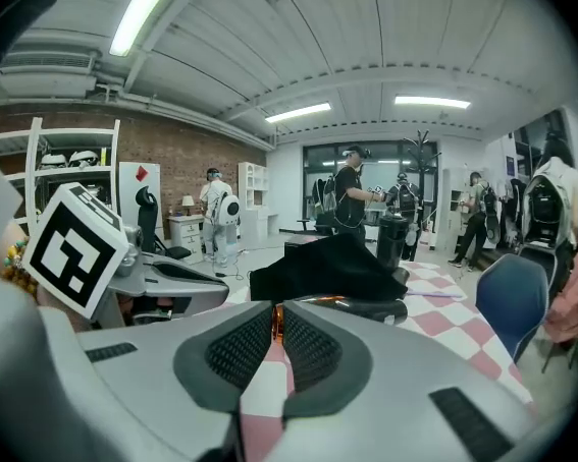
closer: pixel 404,156 or pixel 186,238: pixel 186,238
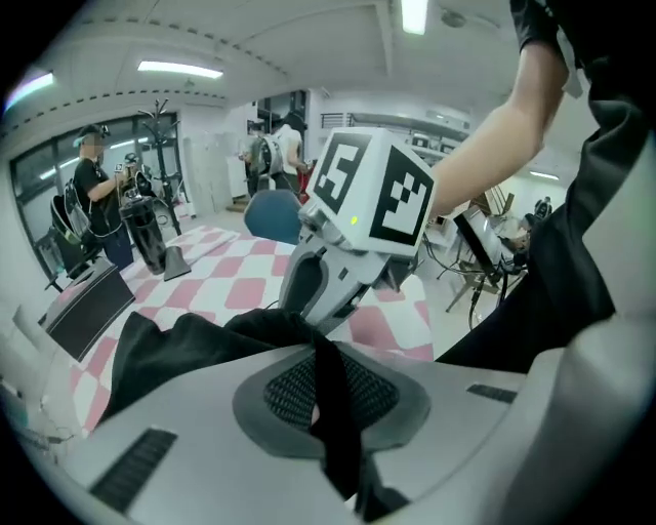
closer: pixel 398,225 or pixel 379,318: pixel 398,225
